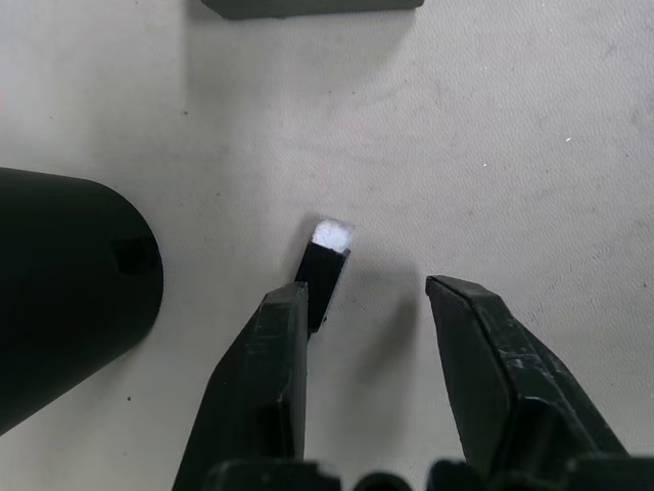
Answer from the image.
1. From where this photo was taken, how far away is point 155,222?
12.8 cm.
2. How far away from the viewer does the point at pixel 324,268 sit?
11.3 cm.
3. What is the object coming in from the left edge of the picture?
A dark, rounded, cylinder-like object
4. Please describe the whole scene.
Two dark gripper fingers reach in from the bottom over a pale, slightly speckled surface. A small black block-like piece with a whitish end lies by the tip of the left finger. A dark rounded object comes in from the left, and part of another dark object shows at the top edge.
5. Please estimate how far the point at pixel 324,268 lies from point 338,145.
3.5 cm.
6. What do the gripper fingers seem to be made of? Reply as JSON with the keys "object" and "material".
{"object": "gripper fingers", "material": "probably hard black plastic or dark-coated metal"}
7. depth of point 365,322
12.0 cm.
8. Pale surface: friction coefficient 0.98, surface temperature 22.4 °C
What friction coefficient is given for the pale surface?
0.98
